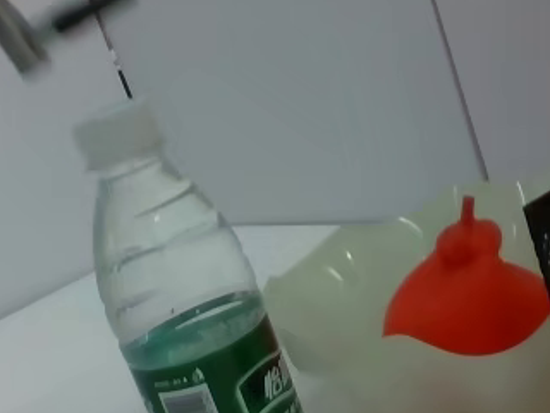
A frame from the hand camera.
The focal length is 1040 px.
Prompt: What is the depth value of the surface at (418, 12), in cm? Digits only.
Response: 68.3

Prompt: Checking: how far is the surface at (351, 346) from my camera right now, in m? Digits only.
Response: 0.505

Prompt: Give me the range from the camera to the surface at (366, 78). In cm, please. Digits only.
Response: 74.5

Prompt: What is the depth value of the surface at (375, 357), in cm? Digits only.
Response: 43.2

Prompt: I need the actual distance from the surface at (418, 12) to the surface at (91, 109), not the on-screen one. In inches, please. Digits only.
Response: 16.0

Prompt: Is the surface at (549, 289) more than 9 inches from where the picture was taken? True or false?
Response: True

